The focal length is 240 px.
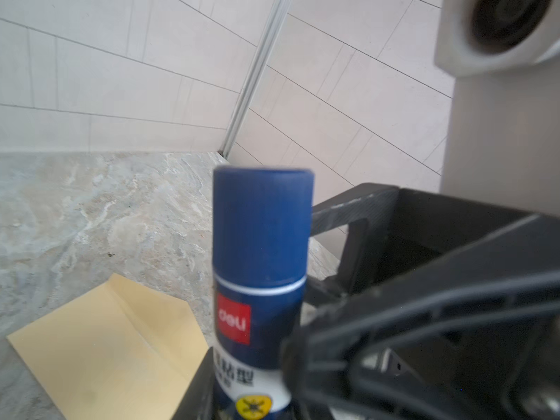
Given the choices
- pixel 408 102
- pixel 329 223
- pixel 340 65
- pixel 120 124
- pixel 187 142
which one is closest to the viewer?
pixel 329 223

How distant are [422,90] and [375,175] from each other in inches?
8.06

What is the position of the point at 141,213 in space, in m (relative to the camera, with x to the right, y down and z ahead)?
(-0.278, 0.007, 0.433)

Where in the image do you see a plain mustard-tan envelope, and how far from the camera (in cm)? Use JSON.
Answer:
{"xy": [105, 356], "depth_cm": 23.9}

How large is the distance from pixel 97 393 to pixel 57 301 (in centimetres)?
12.0

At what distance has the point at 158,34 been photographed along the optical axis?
1.654ft

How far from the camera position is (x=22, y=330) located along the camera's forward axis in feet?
0.699

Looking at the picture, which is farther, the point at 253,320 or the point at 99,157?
the point at 99,157

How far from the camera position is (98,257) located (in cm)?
32.2

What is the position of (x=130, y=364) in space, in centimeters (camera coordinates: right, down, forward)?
(-17.8, 17.1, 24.8)

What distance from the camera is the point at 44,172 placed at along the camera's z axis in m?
0.381

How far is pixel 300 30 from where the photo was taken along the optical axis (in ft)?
2.352

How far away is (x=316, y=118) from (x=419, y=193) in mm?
676

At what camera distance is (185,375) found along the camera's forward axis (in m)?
0.272

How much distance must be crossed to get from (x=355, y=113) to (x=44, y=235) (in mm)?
730

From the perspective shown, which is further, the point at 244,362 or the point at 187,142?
the point at 187,142

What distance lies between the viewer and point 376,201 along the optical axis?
0.116m

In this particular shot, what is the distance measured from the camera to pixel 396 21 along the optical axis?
625 millimetres
